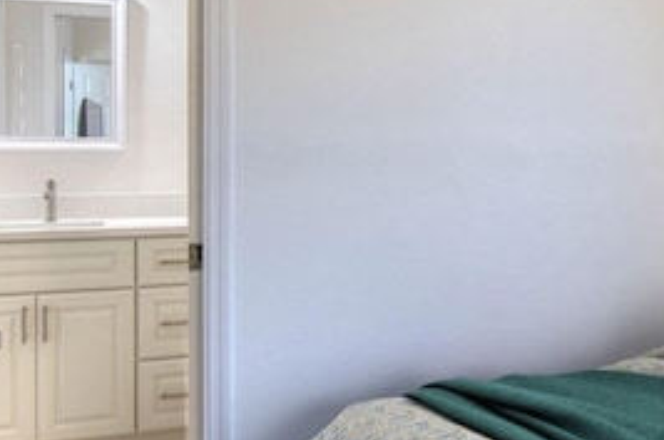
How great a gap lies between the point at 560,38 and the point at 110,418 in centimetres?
234

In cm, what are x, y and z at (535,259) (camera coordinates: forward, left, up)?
(277, -65, -12)

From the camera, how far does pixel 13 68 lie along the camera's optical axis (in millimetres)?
4162

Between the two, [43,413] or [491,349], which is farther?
[43,413]

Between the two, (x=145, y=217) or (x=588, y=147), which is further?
(x=145, y=217)

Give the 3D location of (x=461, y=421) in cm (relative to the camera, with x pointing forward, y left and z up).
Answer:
(188, -28, -42)

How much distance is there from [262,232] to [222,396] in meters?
0.45

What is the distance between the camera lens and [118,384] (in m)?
3.71

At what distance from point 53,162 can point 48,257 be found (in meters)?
0.80

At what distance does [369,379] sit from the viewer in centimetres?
259

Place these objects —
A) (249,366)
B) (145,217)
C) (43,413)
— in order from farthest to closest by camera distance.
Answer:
(145,217) → (43,413) → (249,366)

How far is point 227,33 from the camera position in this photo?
7.79 ft

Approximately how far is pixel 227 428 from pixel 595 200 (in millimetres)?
1351

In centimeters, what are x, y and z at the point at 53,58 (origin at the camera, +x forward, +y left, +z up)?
(421, 131, 77)

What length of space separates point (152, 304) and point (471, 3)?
1.91m

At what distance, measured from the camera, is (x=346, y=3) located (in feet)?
8.16

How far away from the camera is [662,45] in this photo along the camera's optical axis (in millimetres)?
2865

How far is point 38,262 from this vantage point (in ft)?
11.7

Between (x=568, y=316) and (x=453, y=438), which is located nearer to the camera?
(x=453, y=438)

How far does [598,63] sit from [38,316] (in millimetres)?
2343

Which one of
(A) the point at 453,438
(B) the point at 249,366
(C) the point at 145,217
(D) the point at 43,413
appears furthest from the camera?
(C) the point at 145,217

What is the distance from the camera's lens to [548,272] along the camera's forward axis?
2.79m

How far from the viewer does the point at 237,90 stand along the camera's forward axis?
240cm
